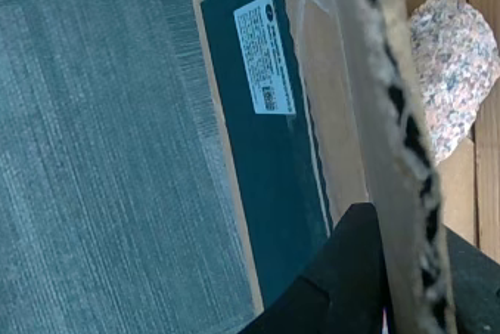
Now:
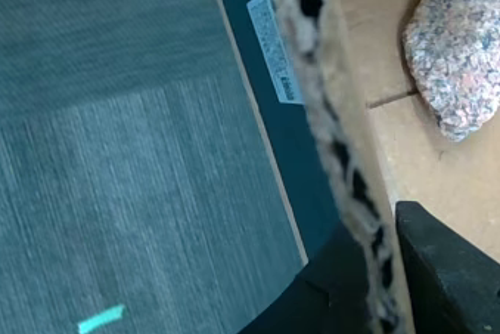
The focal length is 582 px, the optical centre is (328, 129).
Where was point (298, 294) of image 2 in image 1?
on the gripper
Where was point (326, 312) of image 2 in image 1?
on the gripper
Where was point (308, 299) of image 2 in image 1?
on the gripper
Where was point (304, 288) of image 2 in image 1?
on the gripper
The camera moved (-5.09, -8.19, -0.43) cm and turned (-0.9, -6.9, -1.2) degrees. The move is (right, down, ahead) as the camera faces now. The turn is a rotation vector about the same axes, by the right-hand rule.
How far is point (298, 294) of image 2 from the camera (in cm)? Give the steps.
In image 1: it moves with the camera, so can't triangulate
Estimated depth ~ 6.8 cm
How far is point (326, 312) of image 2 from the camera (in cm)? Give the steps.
In image 1: it moves with the camera, so can't triangulate
Estimated depth ~ 6.3 cm
